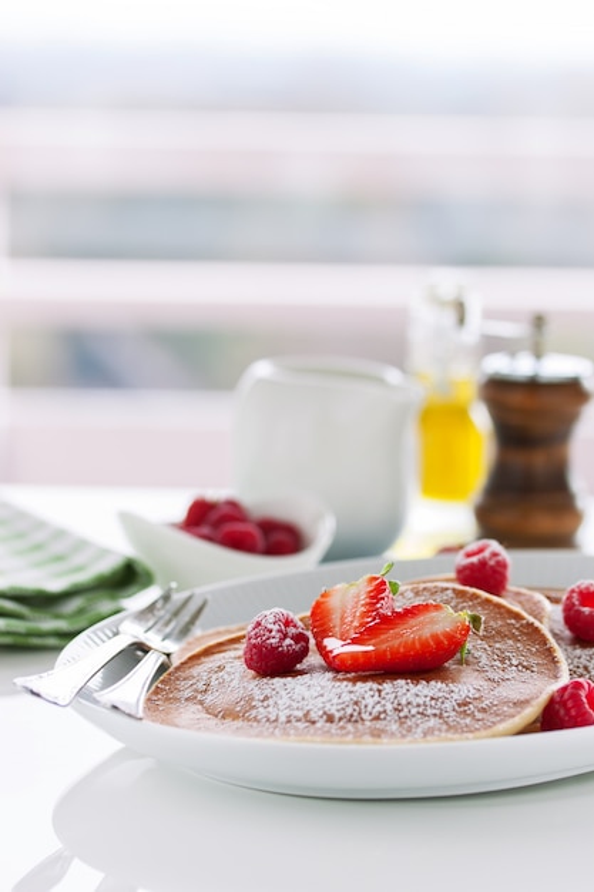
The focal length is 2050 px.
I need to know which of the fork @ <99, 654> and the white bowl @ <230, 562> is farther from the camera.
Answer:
white bowl
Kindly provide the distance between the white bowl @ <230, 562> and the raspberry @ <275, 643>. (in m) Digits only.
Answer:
0.188
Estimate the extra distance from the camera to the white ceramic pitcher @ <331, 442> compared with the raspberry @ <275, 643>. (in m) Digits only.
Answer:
0.280
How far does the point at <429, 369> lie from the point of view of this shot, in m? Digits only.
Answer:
0.980
